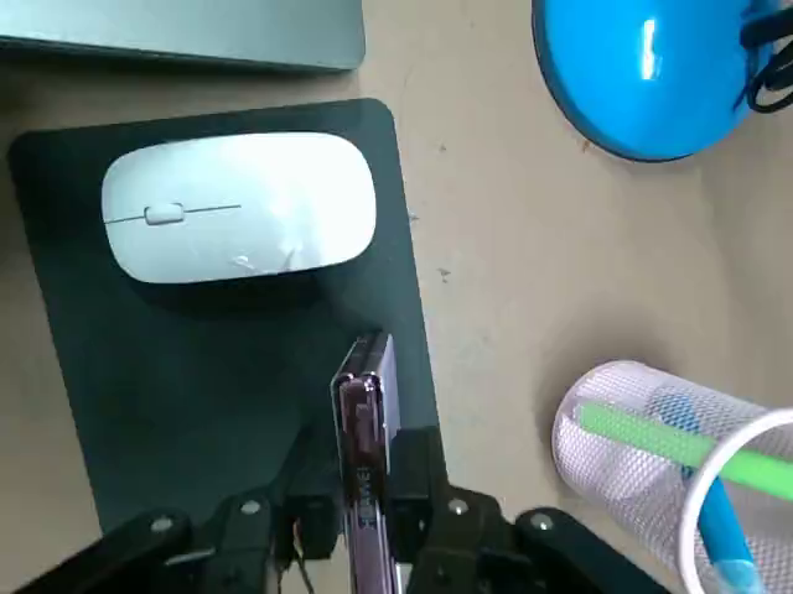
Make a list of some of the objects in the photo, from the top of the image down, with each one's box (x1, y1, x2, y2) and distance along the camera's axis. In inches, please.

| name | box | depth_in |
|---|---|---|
| gray laptop | [0, 0, 366, 71] | 7.1 |
| blue lamp base | [532, 0, 778, 162] | 9.7 |
| black mouse pad | [9, 100, 437, 530] | 8.7 |
| white computer mouse | [102, 132, 375, 283] | 7.6 |
| white mesh pen holder | [553, 361, 793, 594] | 6.6 |
| blue marker | [655, 394, 766, 594] | 7.5 |

